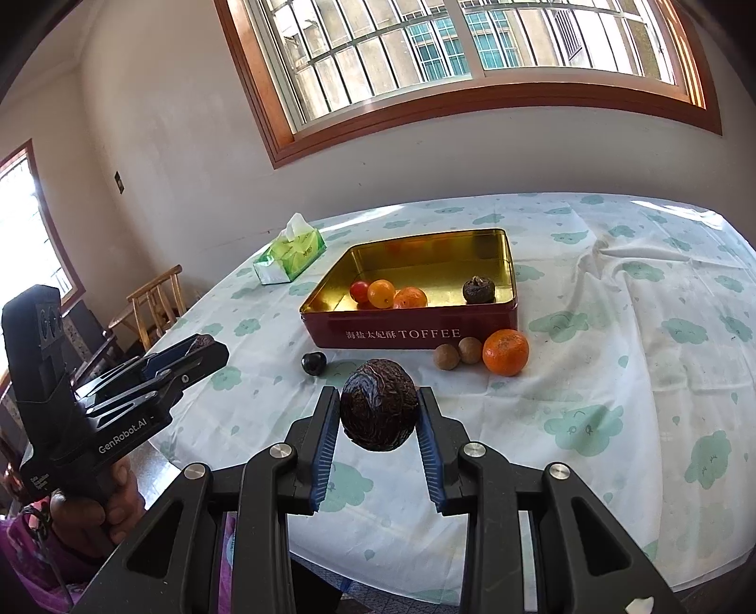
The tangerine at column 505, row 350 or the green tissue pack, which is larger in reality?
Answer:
the green tissue pack
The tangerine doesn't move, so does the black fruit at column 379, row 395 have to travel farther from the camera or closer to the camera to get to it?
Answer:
farther
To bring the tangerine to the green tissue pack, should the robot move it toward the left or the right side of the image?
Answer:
left
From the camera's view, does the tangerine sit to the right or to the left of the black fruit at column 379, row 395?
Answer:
right
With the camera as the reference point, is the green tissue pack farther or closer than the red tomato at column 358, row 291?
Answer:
farther
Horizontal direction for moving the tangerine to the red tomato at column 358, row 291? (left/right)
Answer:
left
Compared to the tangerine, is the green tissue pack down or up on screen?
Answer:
up
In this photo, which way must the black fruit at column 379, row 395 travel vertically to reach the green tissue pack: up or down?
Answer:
up
